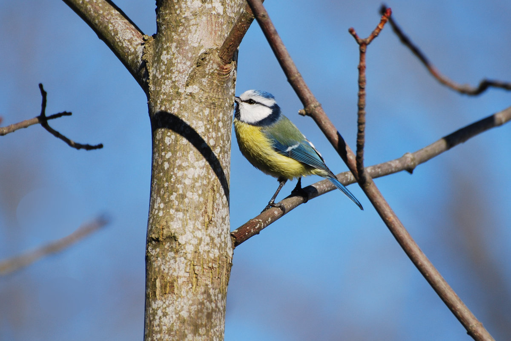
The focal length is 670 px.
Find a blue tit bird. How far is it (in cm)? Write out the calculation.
Location: (277, 143)
Edges: (234, 98), (360, 208)
Apparent span = sqrt((360 - 234)^2 + (208 - 98)^2) = 167 px
True span: about 11.3 cm
Distance = focal length * true span / apparent span = 670 * 11.3 / 167 = 45.3 cm
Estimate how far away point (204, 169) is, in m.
0.285
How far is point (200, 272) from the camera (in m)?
0.275
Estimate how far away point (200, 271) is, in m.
0.275
